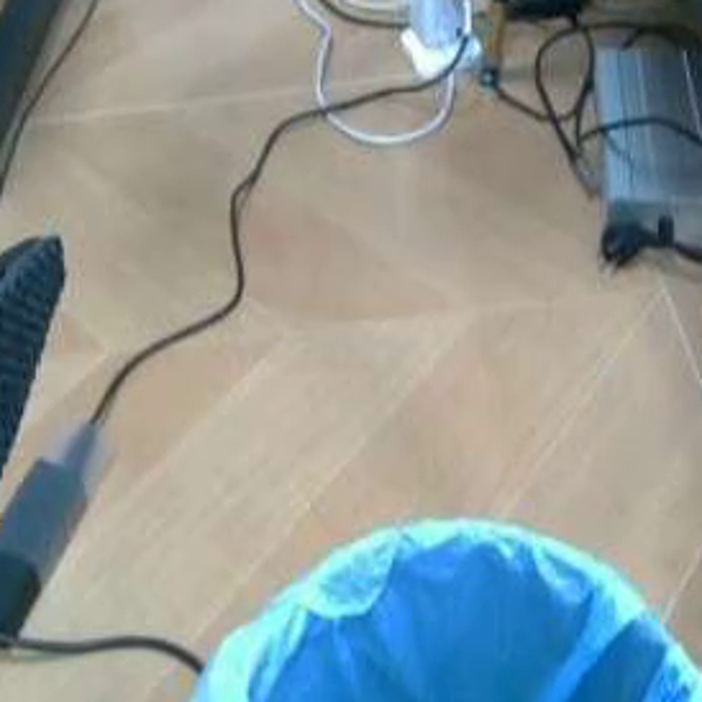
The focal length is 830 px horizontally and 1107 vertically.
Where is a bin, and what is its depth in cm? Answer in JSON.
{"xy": [475, 698], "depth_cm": 47.0}
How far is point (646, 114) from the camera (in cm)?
100.5
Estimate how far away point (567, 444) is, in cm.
77.9
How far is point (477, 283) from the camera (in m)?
0.925
